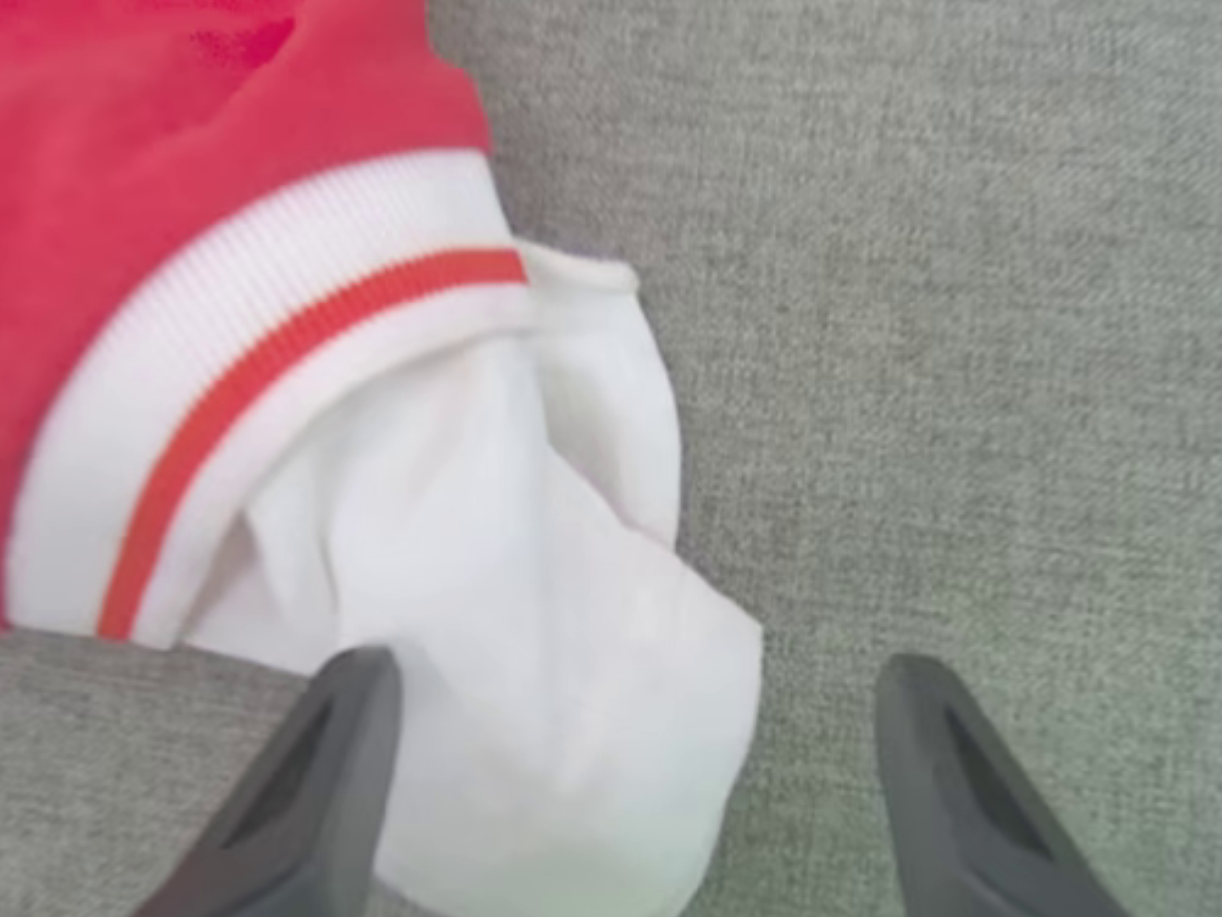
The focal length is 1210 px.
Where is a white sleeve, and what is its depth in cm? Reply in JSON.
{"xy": [452, 535], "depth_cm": 10.6}
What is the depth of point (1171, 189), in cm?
14.1
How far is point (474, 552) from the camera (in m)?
0.106
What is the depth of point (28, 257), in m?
0.102
